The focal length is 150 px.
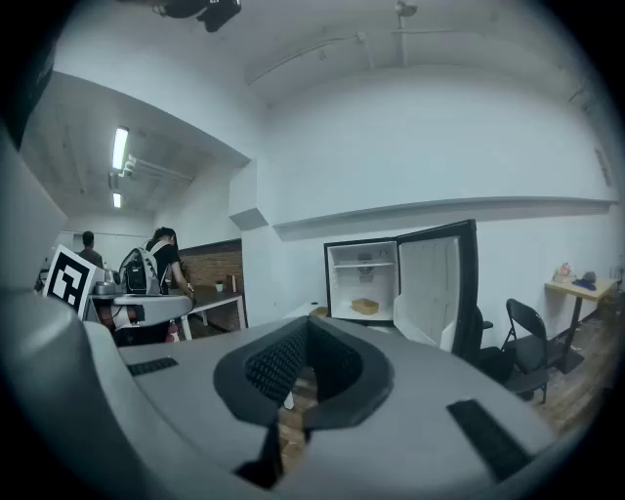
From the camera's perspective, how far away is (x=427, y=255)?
1.419 feet

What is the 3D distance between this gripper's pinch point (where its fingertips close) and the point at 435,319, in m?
0.53

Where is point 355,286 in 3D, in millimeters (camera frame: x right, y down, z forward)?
(298, 266, 970)

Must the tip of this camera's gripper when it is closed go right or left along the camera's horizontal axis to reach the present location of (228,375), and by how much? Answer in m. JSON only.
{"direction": "left", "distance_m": 0.025}

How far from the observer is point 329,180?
43.44 inches

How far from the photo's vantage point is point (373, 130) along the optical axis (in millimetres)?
965

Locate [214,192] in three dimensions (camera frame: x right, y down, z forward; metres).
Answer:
(-1.455, -0.818, 1.879)

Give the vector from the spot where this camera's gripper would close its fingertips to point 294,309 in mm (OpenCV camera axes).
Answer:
(-173, 560, 1297)

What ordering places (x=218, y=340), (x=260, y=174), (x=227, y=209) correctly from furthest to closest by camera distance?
(x=227, y=209) → (x=260, y=174) → (x=218, y=340)

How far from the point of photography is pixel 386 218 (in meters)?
1.07

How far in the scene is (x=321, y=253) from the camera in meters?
1.29

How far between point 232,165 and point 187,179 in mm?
1998

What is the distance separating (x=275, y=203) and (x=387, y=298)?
1.19 m

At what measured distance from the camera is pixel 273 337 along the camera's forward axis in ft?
0.26

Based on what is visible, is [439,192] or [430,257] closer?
[430,257]

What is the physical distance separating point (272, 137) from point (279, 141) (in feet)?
0.46

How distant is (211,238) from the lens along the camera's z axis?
1862 mm

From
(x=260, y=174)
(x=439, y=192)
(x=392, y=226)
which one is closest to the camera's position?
(x=439, y=192)

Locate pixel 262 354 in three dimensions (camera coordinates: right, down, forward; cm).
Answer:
(-2.4, 5.2, 6.1)

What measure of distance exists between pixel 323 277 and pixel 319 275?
0.04m

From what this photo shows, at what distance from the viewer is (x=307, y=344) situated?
0.332 ft

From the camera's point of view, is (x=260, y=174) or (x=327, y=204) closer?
(x=327, y=204)

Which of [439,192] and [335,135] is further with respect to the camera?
[335,135]

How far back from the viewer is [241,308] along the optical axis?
1.68 m

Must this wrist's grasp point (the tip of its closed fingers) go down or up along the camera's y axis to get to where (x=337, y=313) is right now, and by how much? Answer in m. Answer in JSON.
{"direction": "down", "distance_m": 0.351}

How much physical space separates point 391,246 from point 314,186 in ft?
2.45

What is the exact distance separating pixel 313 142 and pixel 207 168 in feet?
6.77
